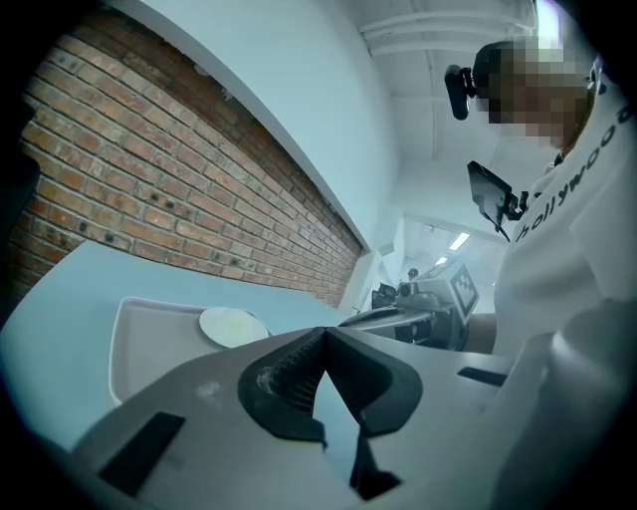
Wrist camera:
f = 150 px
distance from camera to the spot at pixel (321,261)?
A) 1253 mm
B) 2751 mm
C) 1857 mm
A
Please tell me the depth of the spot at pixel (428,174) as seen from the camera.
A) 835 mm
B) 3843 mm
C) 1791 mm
C
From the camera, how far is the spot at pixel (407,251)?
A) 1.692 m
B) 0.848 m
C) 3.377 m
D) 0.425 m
C
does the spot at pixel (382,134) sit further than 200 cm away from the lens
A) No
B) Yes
A
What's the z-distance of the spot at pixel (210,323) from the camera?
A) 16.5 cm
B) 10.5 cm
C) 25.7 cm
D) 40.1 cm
C
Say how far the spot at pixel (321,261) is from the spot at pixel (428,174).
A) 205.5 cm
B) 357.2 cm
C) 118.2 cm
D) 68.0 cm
A
